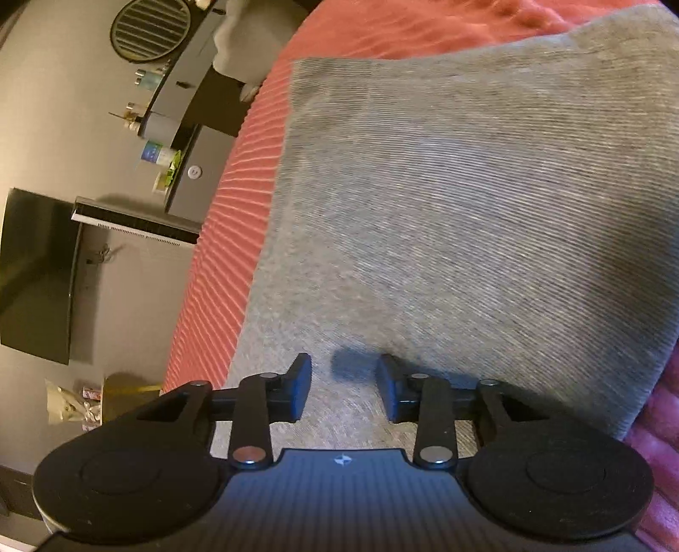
Q1. Could you tell me how far apart point [187, 114] and point [365, 19] really are? A rough figure will do. Don't use digits.
A1. one hundred twenty-one centimetres

Q2. Which is further off, point [365, 19] or point [211, 299]?
A2. point [211, 299]

Q3. Estimate how far from the lens point [195, 301] is. A rough figure will do. Don't use digits.
A3. thirty-nine centimetres

Q4. point [382, 478] vs point [149, 335], which is further away
A4. point [149, 335]

Q5. Tell me the distance from the camera to point [187, 114]. A rough figure will do. Don't use digits.
A5. one hundred seven centimetres

Q6. What's the depth of point [93, 415] in this frame? A rough figure will do. Don't use digits.
A6. one hundred thirty-two centimetres

Q7. Give me the direct distance from point [195, 301] to point [149, 335]. A rough figure will do. Don't use digits.
A7. one hundred seventy-one centimetres

